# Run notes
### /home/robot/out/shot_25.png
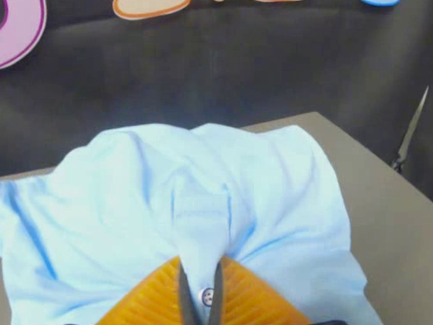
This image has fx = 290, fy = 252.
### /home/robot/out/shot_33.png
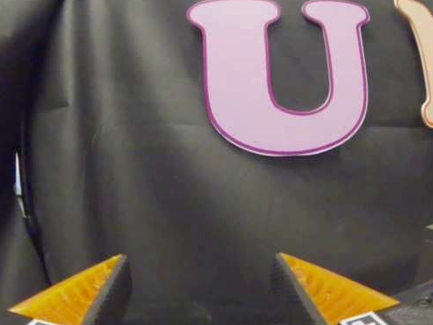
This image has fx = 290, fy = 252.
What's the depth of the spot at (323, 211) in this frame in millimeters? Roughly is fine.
412 millimeters
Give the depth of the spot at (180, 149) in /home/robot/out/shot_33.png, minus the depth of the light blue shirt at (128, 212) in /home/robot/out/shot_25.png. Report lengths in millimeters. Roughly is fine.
252 millimeters
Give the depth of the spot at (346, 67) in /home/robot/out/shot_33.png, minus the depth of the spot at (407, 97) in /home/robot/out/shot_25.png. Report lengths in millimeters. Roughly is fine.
-222 millimeters
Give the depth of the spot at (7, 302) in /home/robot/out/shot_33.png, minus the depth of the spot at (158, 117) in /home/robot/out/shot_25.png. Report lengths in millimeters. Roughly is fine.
-207 millimeters
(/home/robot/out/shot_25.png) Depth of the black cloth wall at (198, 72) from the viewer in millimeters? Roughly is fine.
444 millimeters
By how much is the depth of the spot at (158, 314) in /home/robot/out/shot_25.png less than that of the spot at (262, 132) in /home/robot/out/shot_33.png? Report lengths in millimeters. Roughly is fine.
323 millimeters
